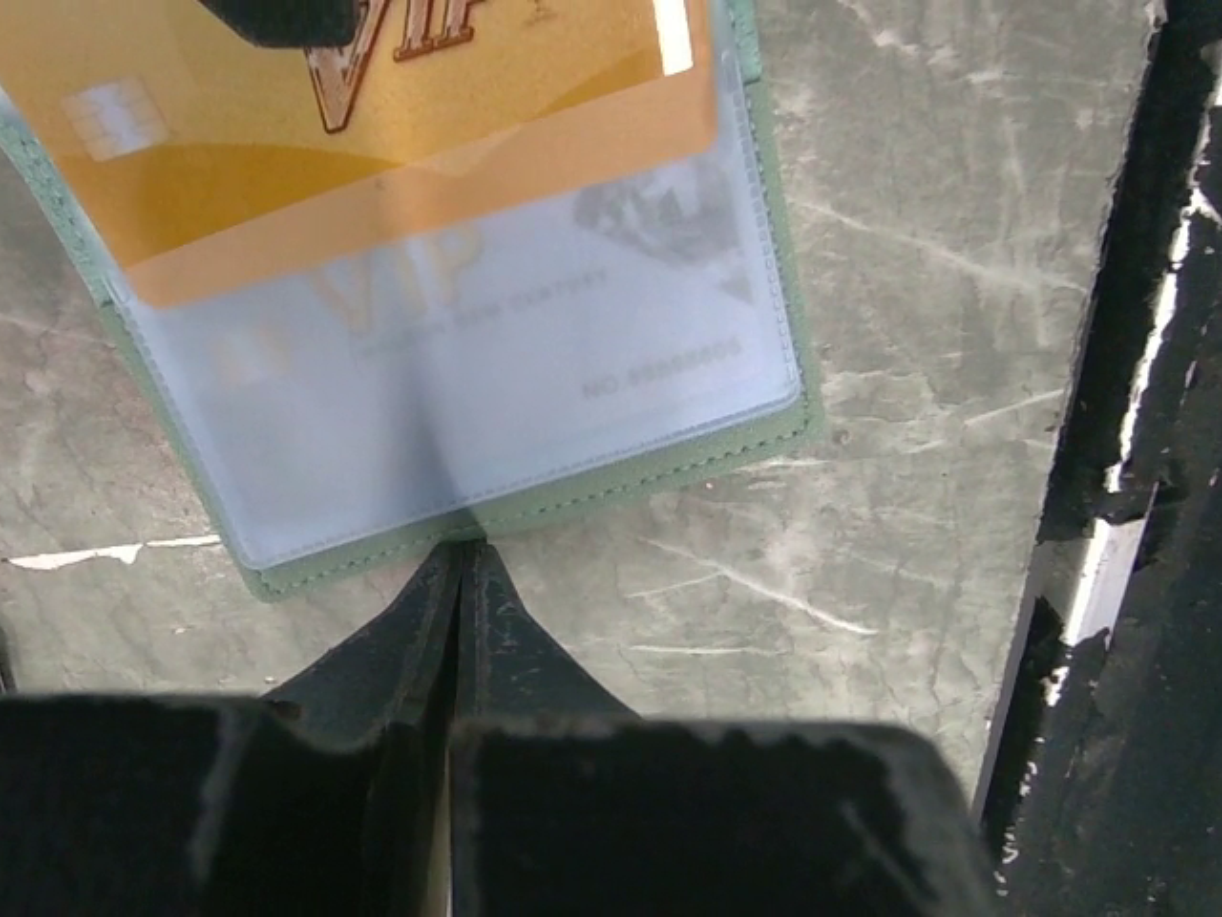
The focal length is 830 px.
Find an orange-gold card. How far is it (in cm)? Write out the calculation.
Pixel: (252, 161)
Endpoints: (48, 153), (695, 153)
Size in the image = 695 - 48 = 647 px
Real size ≈ 8.6 cm
Depth = focal length × real size / size in the image = 830 × 8.6 / 647 = 11.0 cm
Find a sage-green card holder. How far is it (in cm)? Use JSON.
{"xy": [602, 373], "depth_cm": 13.2}
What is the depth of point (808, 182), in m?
0.125
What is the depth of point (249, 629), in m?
0.157
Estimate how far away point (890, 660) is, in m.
0.170
